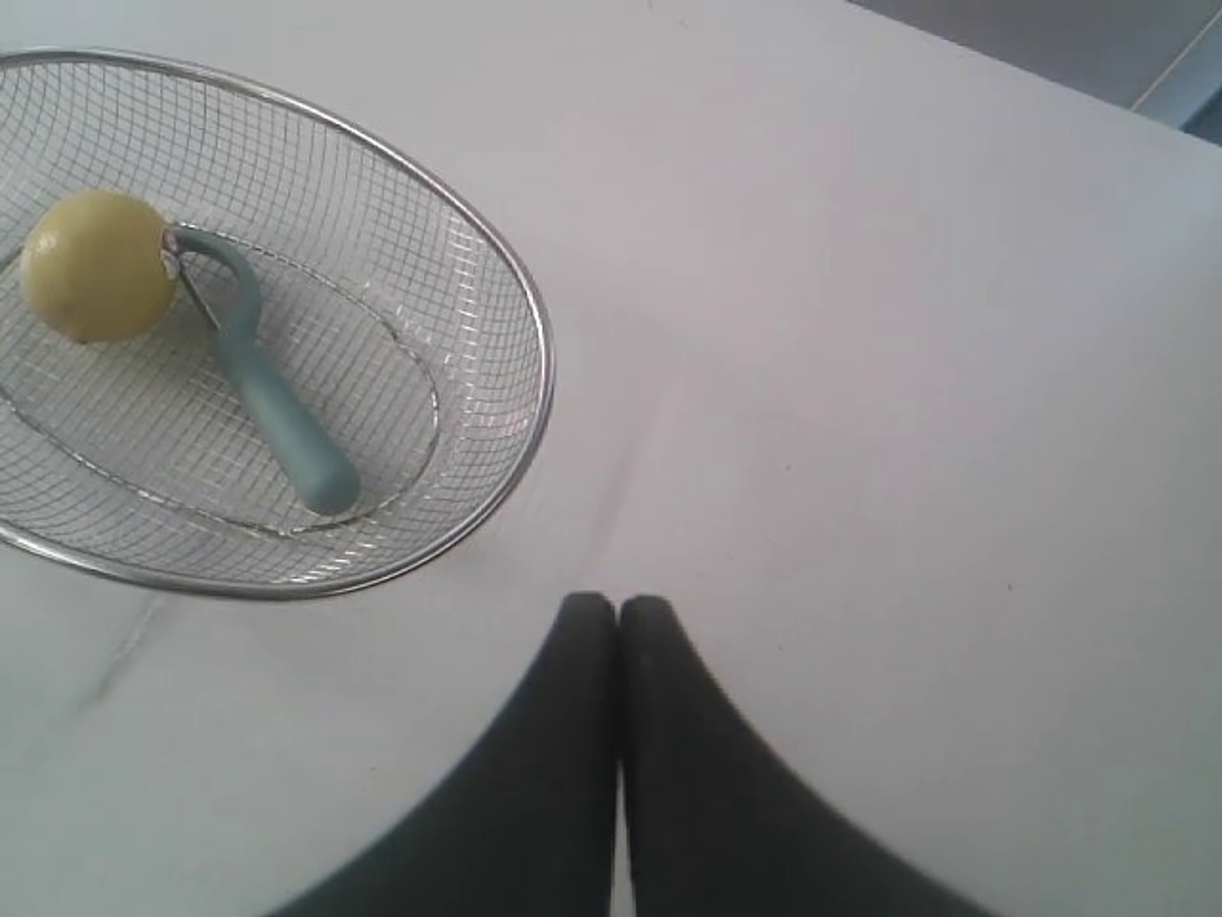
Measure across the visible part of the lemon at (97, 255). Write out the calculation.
Real size ≈ 5.9 cm
Edges: (97, 191), (97, 341)
Size in the image = 341 - 191 = 150 px
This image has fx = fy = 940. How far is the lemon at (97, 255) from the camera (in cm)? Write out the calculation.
Distance = focal length · real size / size in the image = 940 · 5.9 / 150 = 37.0 cm
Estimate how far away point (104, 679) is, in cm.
36.9
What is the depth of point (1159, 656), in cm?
43.8
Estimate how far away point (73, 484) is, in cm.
39.6
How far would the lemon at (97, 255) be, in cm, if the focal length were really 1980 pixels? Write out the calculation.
Distance = focal length · real size / size in the image = 1980 · 5.9 / 150 = 77.9 cm
